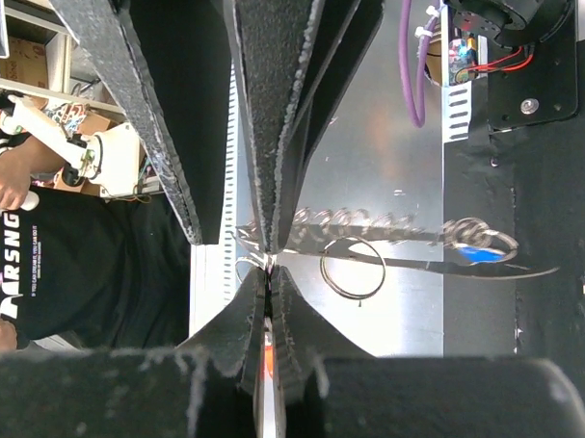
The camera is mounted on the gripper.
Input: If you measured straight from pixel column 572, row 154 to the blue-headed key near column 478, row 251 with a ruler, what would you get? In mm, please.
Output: 114 mm
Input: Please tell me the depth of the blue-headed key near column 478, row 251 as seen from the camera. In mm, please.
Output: 407 mm
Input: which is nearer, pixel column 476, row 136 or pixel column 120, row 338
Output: pixel column 476, row 136
